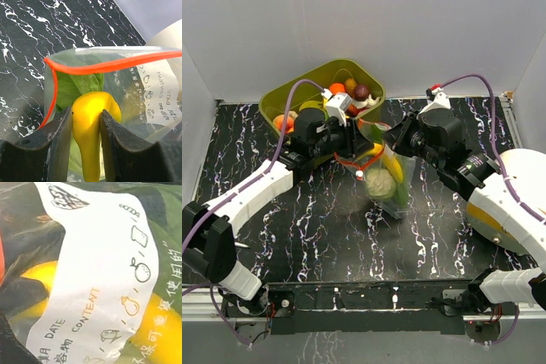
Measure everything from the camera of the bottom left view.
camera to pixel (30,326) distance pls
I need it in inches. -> about 6.2 in
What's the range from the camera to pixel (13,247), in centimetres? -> about 15.5 cm
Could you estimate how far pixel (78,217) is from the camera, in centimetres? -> about 18.7 cm
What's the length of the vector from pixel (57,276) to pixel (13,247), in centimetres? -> about 2.4 cm
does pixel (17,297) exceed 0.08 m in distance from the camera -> yes
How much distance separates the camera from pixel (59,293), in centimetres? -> about 16.5 cm
